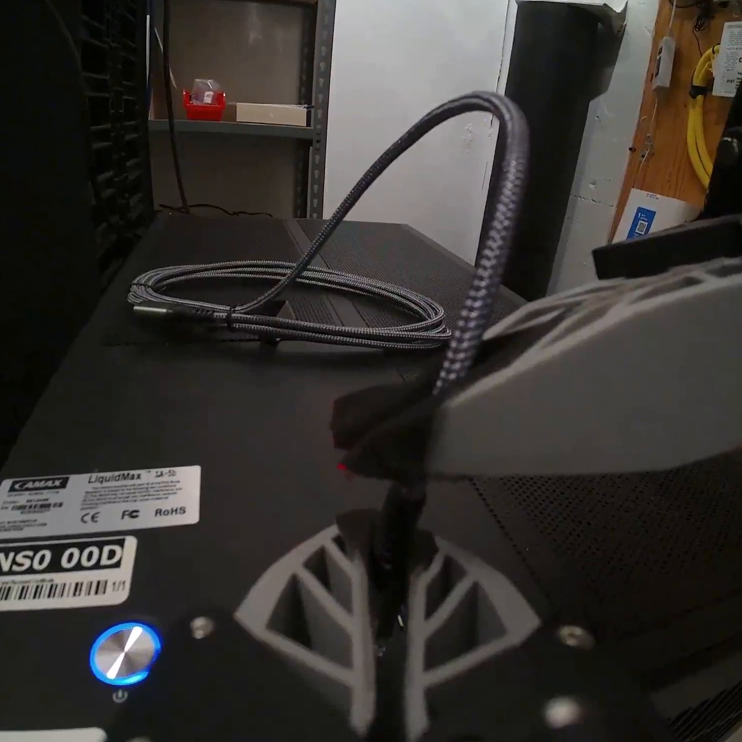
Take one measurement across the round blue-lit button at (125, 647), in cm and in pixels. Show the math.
True span: about 1.7 cm
Opposite edges: (107, 684), (138, 622)
Apparent span = sqrt((138 - 107)^2 + (684 - 622)^2) = 69 px
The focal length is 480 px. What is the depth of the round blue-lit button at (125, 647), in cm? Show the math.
Depth = focal length * true span / apparent span = 480 * 1.7 / 69 = 11.8 cm
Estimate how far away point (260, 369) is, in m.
0.247
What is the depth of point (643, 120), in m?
1.222
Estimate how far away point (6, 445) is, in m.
0.428
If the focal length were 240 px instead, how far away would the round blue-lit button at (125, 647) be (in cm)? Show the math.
Depth = focal length * true span / apparent span = 240 * 1.7 / 69 = 5.9 cm
